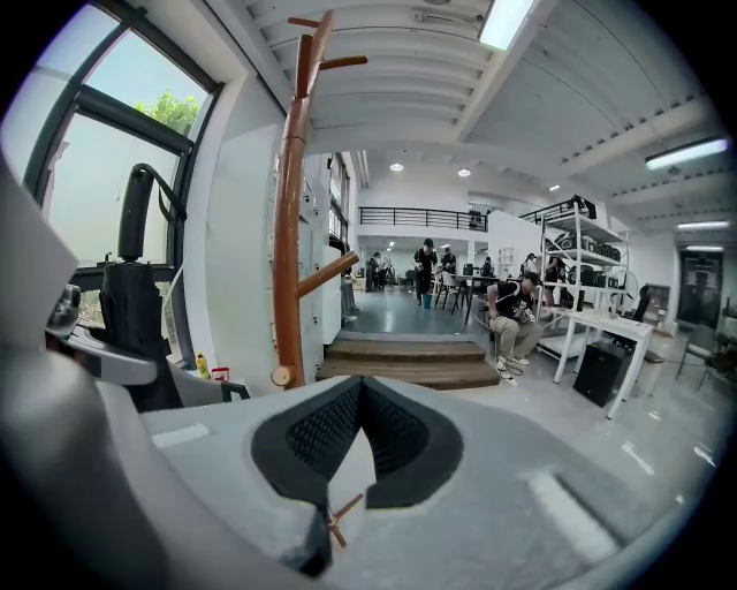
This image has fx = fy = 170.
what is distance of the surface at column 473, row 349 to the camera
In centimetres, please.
roughly 173.9 cm
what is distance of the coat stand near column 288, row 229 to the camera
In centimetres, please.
roughly 20.2 cm
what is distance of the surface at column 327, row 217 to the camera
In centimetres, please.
roughly 166.5 cm
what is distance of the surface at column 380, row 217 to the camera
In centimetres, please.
roughly 561.9 cm
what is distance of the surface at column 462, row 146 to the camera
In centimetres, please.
roughly 157.9 cm
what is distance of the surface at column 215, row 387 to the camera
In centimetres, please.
roughly 51.6 cm
